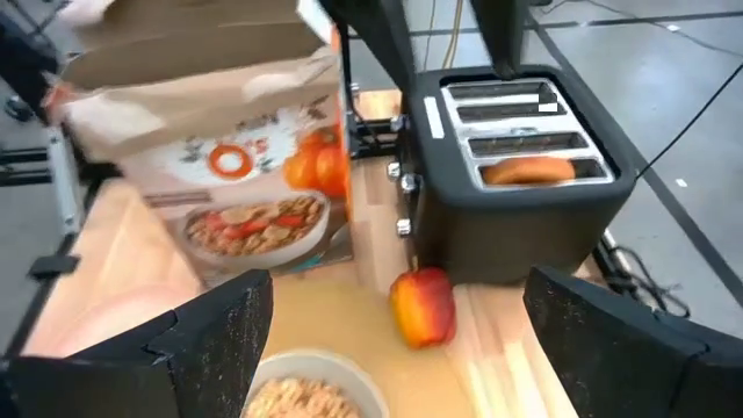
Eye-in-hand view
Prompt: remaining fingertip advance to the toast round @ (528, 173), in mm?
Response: 275 mm.

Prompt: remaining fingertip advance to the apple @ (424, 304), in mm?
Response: 246 mm.

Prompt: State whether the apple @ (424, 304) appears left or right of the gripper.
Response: Right.

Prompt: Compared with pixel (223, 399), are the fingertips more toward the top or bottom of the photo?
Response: Top.

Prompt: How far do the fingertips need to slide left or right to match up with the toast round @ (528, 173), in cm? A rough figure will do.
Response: Right by 15 cm.

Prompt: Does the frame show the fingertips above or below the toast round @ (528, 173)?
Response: Below.

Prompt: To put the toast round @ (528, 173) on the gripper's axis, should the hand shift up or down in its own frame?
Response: Down.

